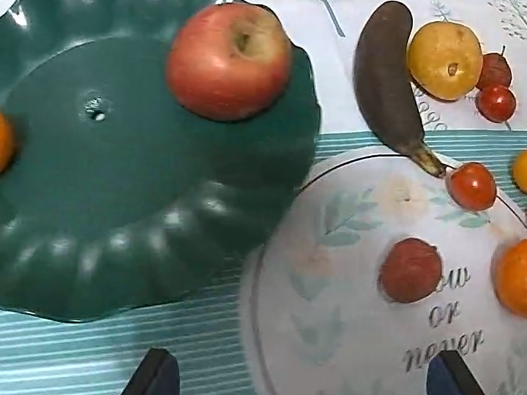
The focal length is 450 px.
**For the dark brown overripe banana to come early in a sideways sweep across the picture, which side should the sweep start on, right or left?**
Right.

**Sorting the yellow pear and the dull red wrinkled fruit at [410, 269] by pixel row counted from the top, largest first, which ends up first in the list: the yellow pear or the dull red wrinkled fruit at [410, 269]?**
The dull red wrinkled fruit.

